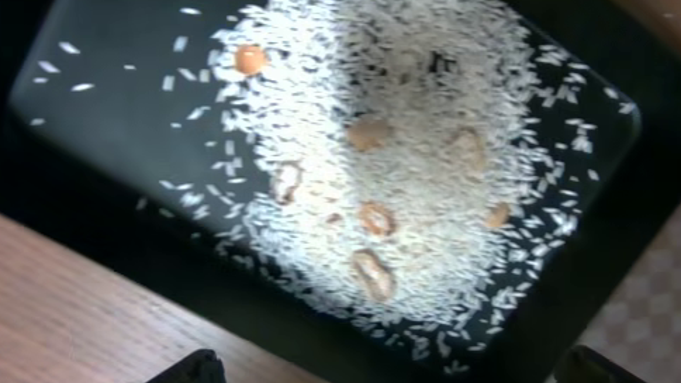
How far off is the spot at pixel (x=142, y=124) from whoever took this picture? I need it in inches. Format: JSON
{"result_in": 8.2}

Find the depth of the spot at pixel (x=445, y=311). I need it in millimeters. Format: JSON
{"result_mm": 225}

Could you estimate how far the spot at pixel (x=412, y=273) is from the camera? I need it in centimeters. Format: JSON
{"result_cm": 21.8}

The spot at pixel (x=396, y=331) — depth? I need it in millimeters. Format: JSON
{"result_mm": 227}

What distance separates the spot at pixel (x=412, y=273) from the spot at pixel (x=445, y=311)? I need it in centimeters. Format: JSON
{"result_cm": 2.8}

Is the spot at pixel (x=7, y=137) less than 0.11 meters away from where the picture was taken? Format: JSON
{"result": false}

